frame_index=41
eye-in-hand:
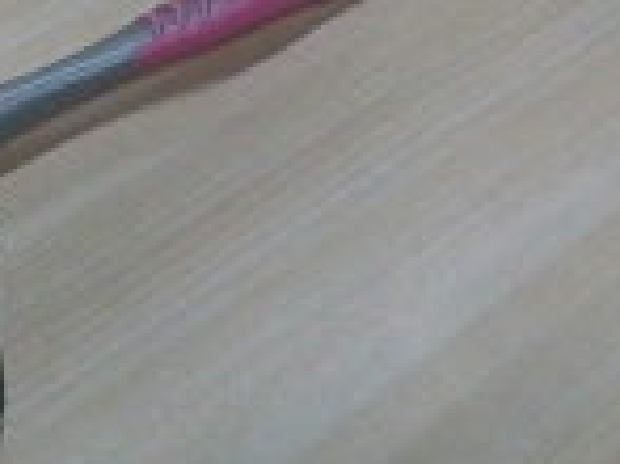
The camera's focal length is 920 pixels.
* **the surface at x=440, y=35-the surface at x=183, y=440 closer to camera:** The surface at x=183, y=440.
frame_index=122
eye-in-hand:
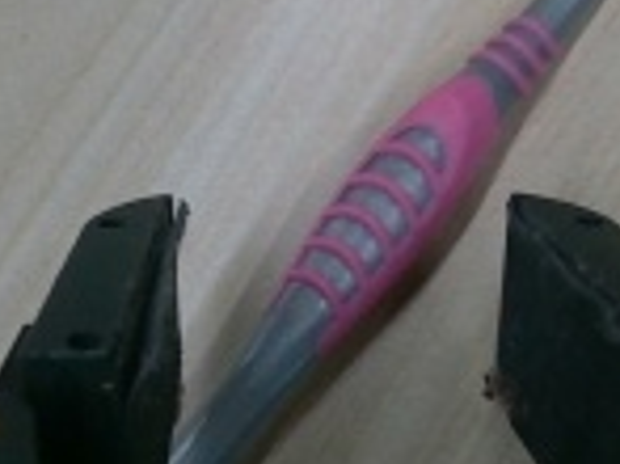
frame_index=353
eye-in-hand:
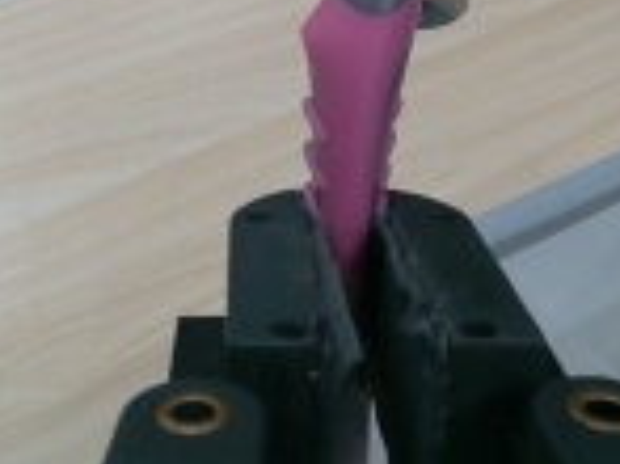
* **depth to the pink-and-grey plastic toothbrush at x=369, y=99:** 4 in.
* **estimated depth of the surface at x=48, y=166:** 12 in.
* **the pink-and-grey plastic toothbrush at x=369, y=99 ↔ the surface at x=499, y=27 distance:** 11 in.
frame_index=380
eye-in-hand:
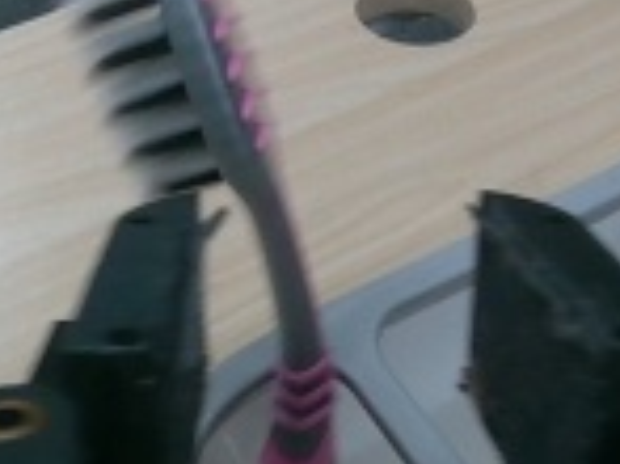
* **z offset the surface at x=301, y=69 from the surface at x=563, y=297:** 11 in.
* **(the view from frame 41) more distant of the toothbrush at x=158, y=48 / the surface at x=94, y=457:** The toothbrush at x=158, y=48.
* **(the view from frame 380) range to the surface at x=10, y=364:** 10 in.
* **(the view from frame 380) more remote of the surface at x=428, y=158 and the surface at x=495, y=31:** The surface at x=495, y=31.
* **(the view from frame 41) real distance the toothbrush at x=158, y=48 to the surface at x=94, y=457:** 3 in.
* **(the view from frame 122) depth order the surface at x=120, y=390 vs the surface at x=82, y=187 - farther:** The surface at x=82, y=187.
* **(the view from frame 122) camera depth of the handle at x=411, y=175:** 4 in.
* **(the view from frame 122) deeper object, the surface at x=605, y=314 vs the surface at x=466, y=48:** The surface at x=466, y=48.
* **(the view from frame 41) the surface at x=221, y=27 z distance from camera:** 7 in.
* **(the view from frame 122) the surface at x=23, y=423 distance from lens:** 3 in.
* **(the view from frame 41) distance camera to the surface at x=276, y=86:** 7 in.
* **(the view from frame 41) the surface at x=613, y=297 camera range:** 6 in.
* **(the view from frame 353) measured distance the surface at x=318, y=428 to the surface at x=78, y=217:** 9 in.
